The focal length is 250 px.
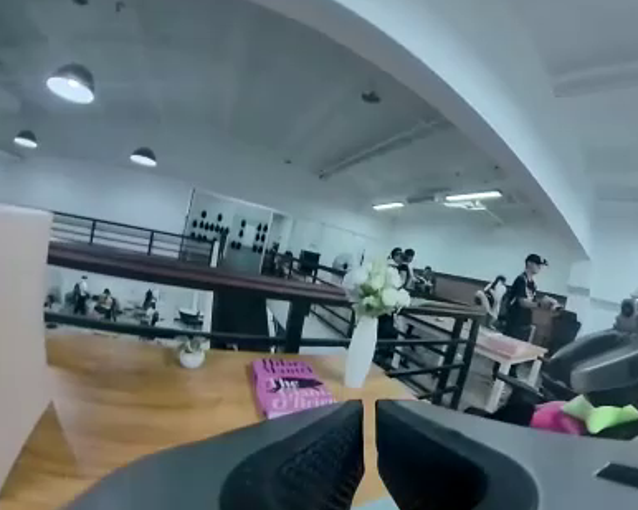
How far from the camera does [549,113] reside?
166.0cm

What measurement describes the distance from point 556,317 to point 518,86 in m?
3.760

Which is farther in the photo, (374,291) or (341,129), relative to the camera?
(341,129)

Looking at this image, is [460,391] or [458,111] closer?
[458,111]

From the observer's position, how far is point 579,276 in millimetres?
2767

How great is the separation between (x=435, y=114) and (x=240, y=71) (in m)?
2.675

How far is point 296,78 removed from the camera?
3036 millimetres

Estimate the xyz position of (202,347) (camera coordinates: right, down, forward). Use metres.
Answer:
(-0.309, 0.232, 0.611)

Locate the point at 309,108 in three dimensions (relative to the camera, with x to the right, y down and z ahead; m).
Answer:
(-0.198, -2.262, 3.643)

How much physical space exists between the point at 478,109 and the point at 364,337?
1.439 meters

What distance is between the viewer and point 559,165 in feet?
5.892

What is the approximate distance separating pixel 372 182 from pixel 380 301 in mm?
5358

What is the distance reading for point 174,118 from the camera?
173.49 inches

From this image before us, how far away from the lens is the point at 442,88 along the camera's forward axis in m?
1.102

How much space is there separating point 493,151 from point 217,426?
2.043 metres

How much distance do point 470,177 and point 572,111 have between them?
2277mm

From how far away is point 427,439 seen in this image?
0.204 feet

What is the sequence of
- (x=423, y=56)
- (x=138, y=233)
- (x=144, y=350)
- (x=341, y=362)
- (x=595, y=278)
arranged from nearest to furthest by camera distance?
(x=144, y=350)
(x=341, y=362)
(x=423, y=56)
(x=595, y=278)
(x=138, y=233)

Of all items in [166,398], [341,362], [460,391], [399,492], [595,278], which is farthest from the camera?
[595,278]

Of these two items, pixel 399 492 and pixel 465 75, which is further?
pixel 465 75

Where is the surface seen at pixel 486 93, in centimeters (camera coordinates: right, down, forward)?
(100.0, -106.5, 122.4)

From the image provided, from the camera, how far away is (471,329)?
4.635 feet

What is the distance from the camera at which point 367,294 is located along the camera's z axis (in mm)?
597
